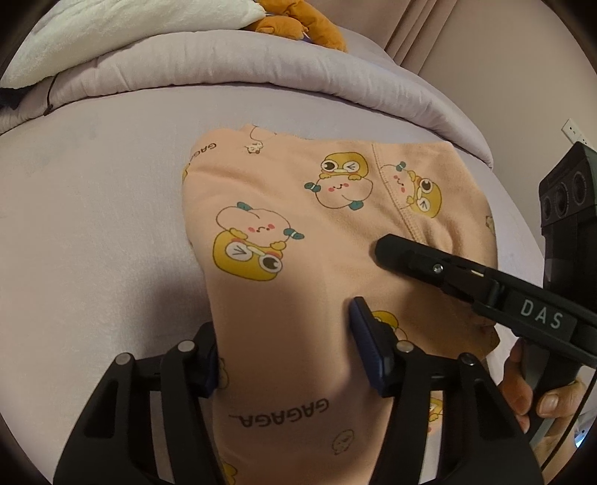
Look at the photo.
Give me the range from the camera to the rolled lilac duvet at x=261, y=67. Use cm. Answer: 23.6
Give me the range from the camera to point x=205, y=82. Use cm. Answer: 23.7
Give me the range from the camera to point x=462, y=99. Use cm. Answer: 79.7
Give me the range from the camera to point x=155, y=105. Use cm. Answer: 19.5
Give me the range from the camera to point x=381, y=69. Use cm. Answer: 29.5
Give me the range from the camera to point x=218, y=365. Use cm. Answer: 7.5
